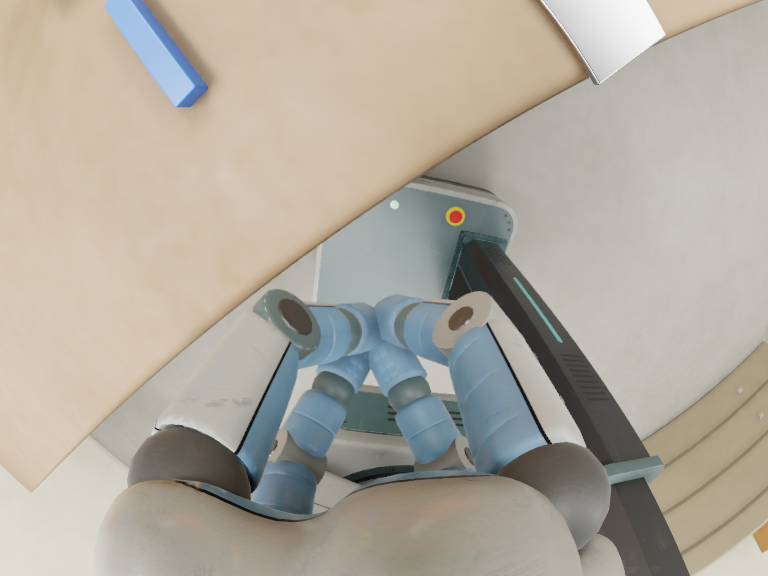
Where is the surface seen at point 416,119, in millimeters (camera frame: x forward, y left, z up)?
(208, -22, 113)

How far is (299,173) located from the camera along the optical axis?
22.5 centimetres

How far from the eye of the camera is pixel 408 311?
125 mm

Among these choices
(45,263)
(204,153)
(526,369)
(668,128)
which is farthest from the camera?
(668,128)

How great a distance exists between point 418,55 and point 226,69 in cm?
13.3

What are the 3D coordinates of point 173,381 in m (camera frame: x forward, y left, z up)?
(1.427, 1.049, -0.466)

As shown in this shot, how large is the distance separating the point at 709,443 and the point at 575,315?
5.448ft

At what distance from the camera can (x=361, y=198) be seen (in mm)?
235

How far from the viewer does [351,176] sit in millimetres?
227

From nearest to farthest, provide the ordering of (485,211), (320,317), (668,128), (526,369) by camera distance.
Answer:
(526,369)
(320,317)
(485,211)
(668,128)

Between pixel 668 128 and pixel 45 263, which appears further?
pixel 668 128

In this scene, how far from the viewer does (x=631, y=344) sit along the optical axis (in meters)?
1.341

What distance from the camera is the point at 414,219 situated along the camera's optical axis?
32.34 inches

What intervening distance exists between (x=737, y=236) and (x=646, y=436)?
1.493 metres

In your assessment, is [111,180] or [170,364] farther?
[170,364]

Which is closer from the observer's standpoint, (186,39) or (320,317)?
(320,317)

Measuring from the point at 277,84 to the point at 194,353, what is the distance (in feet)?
4.745

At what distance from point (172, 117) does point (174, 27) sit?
73 millimetres

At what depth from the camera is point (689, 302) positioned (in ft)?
4.062

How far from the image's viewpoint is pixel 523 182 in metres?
1.014

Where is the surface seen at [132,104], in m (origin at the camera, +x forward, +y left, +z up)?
(0.190, 0.200, 0.146)

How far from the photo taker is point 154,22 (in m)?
0.153

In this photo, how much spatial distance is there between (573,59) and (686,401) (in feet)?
8.607
